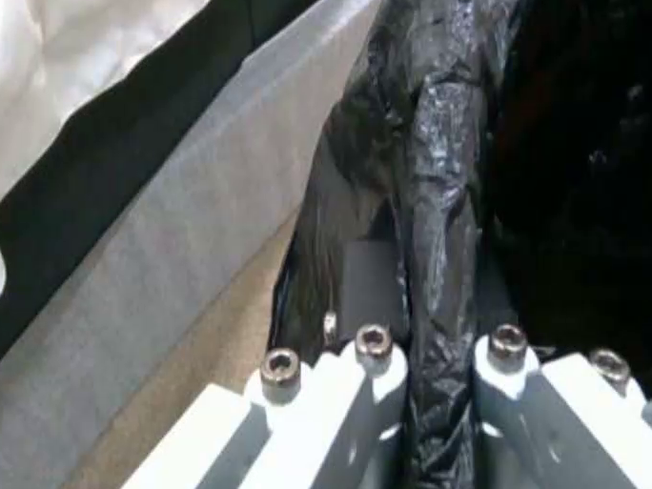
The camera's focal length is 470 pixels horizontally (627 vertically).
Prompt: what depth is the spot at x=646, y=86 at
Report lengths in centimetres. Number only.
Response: 17.3

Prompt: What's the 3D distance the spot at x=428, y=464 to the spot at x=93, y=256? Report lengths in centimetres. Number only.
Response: 38.4

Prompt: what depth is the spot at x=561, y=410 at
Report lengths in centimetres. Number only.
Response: 7.0

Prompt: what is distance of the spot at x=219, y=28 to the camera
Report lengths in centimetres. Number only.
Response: 44.1

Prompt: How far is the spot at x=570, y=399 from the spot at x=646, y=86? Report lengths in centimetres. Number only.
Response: 15.3

